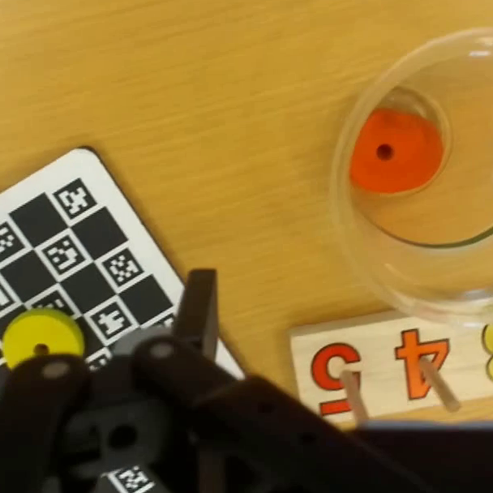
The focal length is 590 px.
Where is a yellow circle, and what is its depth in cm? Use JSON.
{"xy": [42, 332], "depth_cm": 28.1}
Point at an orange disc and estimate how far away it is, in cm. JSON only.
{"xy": [399, 147], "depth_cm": 27.7}
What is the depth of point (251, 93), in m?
0.281
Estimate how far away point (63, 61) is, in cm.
27.2
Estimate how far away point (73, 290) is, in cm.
28.9
